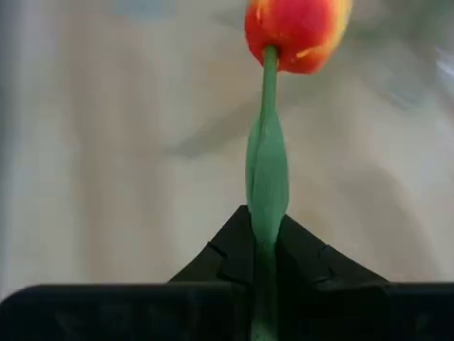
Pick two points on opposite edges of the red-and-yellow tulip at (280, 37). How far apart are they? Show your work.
Real span ~ 3.2 cm
Edges: (245, 37), (341, 37)
Apparent span = 341 - 245 = 96 px
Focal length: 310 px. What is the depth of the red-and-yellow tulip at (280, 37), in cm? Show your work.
Depth = focal length * real span / apparent span = 310 * 3.2 / 96 = 10.3 cm
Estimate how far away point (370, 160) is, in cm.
18.1
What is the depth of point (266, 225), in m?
0.089
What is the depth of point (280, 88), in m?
0.212
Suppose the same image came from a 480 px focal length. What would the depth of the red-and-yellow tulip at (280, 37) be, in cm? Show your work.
Depth = focal length * real span / apparent span = 480 * 3.2 / 96 = 16.0 cm
